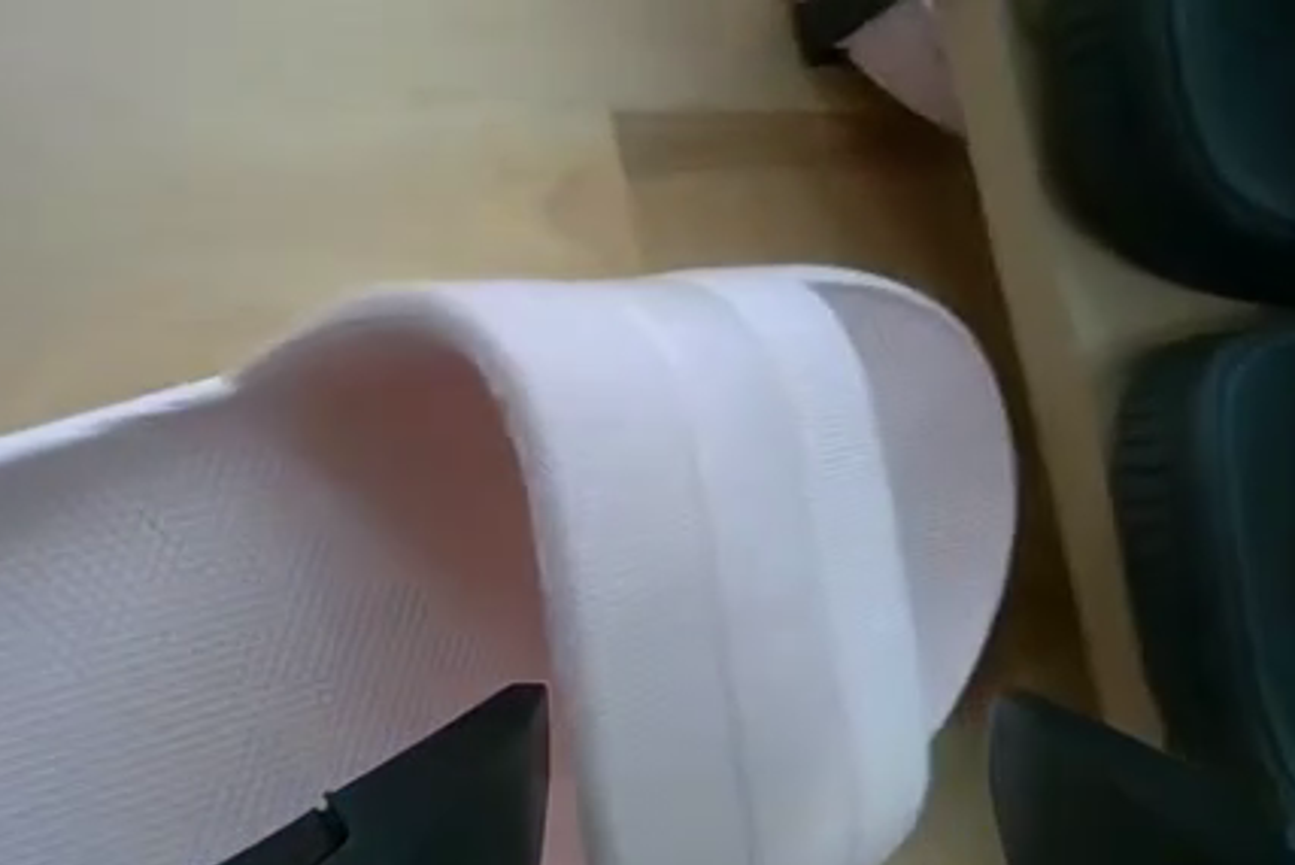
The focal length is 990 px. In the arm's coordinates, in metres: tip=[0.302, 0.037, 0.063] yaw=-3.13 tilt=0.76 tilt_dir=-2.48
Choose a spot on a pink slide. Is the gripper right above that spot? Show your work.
Pink slide: at (83, 632)
Spot straight below the gripper: (721, 721)
Error right in the picture ≈ -0.061 m
Error up in the picture ≈ 0.011 m
Picture right, in the arm's axes = (cos(yaw), sin(yaw)) = (cos(-3.13), sin(-3.13)) = (-1.000, -0.012)
Picture up, in the arm's axes = (-sin(yaw), cos(yaw)) = (0.012, -1.000)
Move = error right * picture right + error up * picture up = -0.061 * (-1.000, -0.012) + 0.011 * (0.012, -1.000) = (0.061, -0.010) m
Target = tip + move = (0.302, 0.037) + (0.061, -0.010) = (0.363, 0.027) m
Distance to move = sqrt(0.061^2 + (-0.010)^2) = 0.062 m
Lined up (within 0.02 m)? 0.062 >= 0.02, so no
